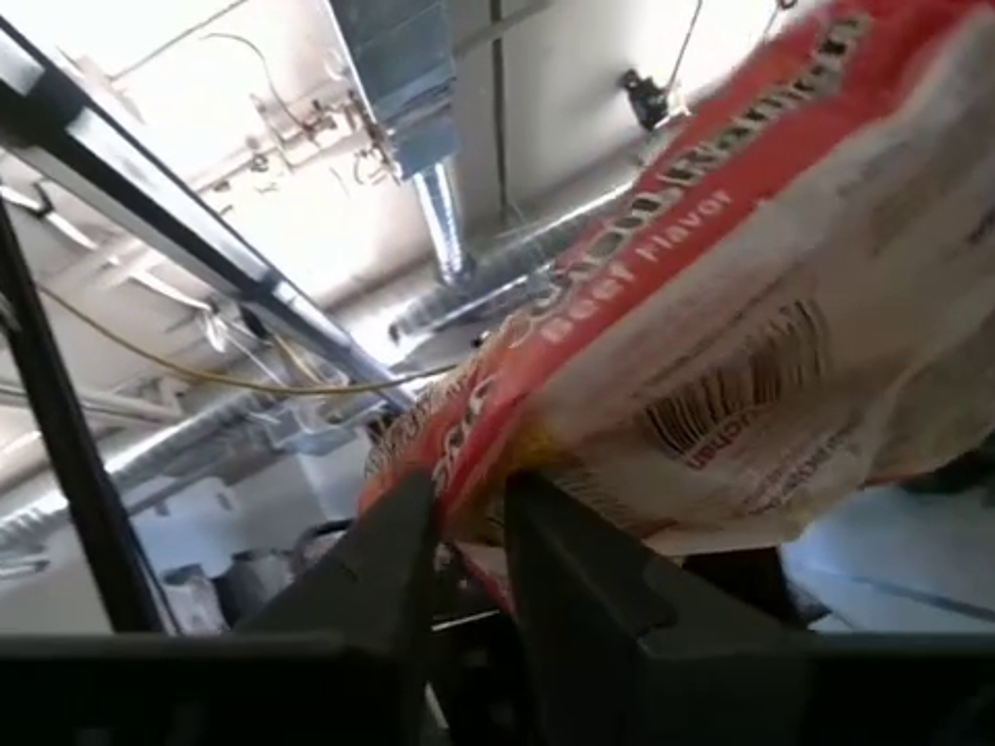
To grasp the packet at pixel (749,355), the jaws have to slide right.
